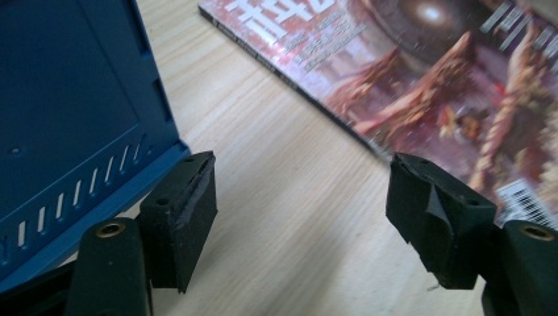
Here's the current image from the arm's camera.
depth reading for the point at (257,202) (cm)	12.7
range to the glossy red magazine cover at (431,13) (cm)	19.5
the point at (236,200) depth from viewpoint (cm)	12.6
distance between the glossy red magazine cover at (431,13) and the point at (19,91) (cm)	22.5
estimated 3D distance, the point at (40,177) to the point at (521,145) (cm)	21.2
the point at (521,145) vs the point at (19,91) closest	point at (19,91)
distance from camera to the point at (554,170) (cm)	14.8
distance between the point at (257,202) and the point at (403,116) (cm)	9.0
